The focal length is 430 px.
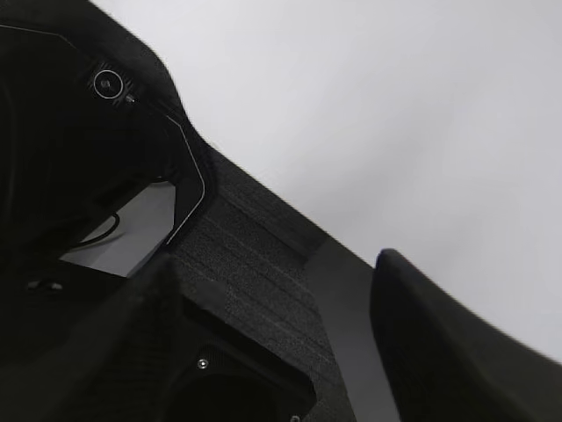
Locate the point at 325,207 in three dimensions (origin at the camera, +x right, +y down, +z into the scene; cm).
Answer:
(2.7, 0.8, 27.2)

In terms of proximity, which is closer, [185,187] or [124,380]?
[124,380]

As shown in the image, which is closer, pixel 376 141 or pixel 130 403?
pixel 130 403

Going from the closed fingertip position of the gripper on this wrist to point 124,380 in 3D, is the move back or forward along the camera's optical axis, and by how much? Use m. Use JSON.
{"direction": "back", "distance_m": 0.042}

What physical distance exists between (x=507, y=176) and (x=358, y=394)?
0.415 meters

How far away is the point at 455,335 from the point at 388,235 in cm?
20.4

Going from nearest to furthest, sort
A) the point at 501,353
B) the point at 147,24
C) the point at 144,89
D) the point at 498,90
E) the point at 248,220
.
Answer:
the point at 501,353, the point at 147,24, the point at 498,90, the point at 144,89, the point at 248,220

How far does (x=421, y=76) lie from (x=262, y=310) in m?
0.886

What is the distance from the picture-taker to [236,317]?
41.61 inches

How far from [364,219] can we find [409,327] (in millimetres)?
184

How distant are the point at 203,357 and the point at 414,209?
0.520 ft

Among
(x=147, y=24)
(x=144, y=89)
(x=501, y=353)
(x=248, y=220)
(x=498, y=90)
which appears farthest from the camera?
(x=248, y=220)

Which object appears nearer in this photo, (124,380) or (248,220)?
(124,380)

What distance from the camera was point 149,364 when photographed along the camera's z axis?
3.73 inches

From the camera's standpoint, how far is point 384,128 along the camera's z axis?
0.866 ft

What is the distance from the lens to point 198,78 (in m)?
0.250

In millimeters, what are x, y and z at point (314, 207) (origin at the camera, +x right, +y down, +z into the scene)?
(20, 8, 272)

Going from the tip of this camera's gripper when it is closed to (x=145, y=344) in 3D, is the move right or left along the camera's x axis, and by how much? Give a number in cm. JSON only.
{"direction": "left", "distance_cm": 2.8}

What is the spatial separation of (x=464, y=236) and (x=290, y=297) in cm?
81.1

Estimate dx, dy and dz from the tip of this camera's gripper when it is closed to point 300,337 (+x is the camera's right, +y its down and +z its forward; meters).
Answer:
(0.046, 0.333, 0.961)

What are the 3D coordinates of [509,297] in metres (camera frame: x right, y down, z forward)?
(0.154, 0.071, 0.296)

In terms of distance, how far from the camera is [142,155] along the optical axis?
2.515 feet

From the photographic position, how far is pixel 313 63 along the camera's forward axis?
252 mm

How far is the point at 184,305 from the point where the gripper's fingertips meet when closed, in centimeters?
15.8

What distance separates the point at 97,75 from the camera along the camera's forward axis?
0.745m

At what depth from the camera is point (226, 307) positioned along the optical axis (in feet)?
3.440

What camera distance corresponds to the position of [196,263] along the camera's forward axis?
1014 mm
